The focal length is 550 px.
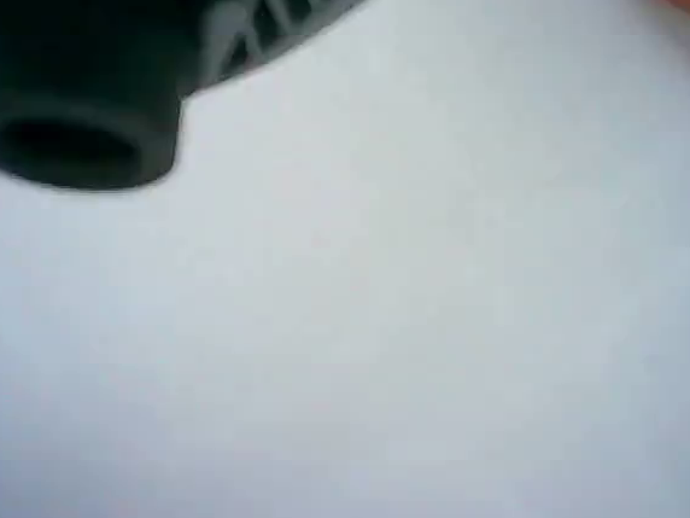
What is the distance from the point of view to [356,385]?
0.751 feet

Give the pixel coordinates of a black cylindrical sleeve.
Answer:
(65, 104)

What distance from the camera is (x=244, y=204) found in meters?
0.205

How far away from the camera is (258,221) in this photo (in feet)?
0.680

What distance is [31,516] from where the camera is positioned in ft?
0.746

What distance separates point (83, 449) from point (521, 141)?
212 mm

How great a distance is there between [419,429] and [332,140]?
0.416ft

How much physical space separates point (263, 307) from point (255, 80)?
0.086 meters

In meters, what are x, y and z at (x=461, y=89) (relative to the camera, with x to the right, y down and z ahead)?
(0.043, -0.063, 0.204)

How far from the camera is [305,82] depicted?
0.196 m

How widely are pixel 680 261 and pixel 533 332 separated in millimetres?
66

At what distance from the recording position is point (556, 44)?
203mm

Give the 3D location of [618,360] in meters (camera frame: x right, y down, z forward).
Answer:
(0.116, 0.043, 0.240)

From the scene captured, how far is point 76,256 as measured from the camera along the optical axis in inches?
7.97

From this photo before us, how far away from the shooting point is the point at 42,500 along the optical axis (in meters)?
0.226
